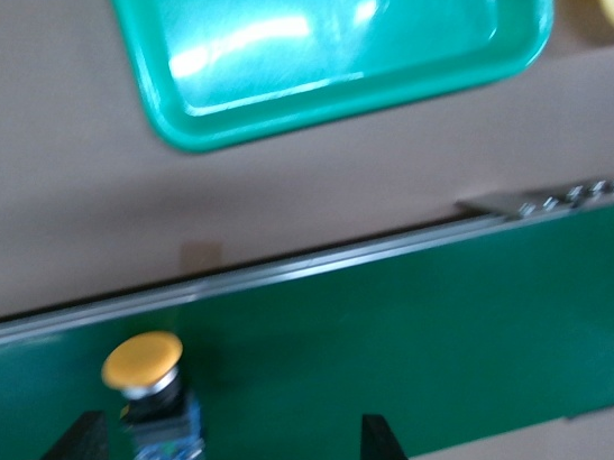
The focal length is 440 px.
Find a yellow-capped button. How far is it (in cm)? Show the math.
Pixel: (143, 360)
Endpoints: (103, 381), (181, 342)
Size in pixels = √((181 - 103)² + (381 - 342)²) = 87 px
True size ≈ 4.5 cm
Distance = focal length · true size / size in pixels = 440 · 4.5 / 87 = 22.8 cm
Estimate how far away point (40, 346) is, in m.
0.239
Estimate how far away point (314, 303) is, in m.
0.251
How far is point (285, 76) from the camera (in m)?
0.276
